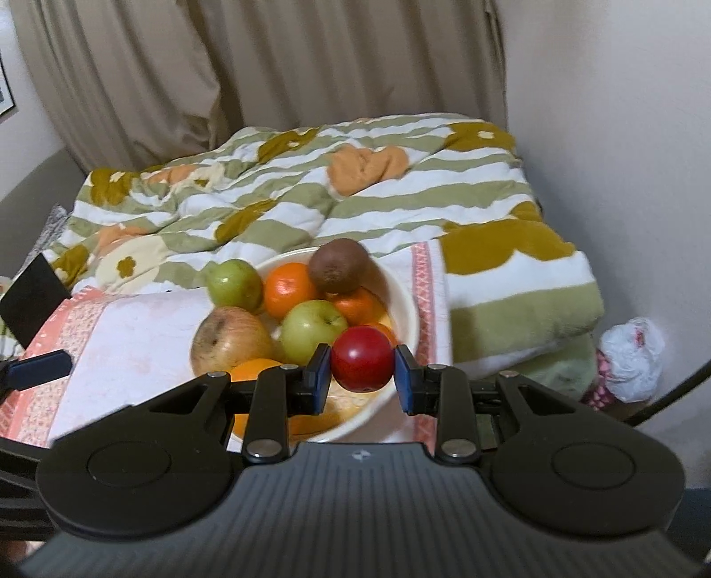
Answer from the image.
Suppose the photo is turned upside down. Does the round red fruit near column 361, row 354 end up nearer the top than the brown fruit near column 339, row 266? yes
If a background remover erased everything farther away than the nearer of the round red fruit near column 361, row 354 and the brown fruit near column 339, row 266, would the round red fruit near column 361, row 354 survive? yes
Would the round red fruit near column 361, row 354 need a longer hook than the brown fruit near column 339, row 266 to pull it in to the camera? no
